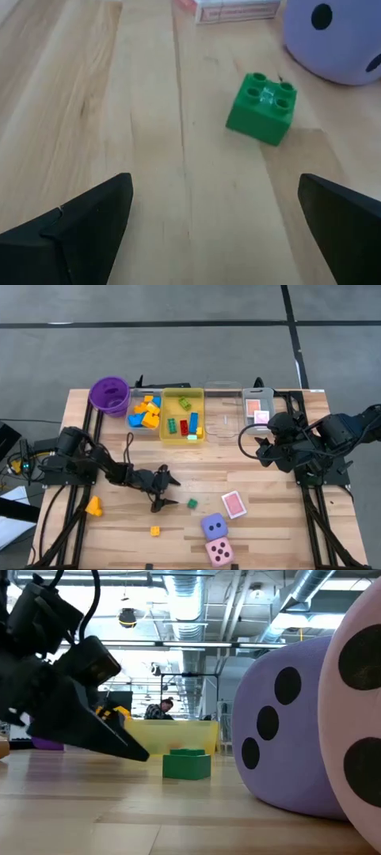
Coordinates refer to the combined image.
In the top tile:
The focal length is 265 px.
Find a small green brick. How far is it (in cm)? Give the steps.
Position in the image: (261, 108)
Edge pixels: (252, 137), (274, 82)
Span in the image = sqrt((274 - 252)^2 + (137 - 82)^2) = 59 px
True span: about 3.4 cm
Distance = focal length * true span / span in the image = 265 * 3.4 / 59 = 15.3 cm
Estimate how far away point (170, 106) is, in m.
0.160
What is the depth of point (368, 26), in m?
0.159
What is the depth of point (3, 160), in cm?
11.9
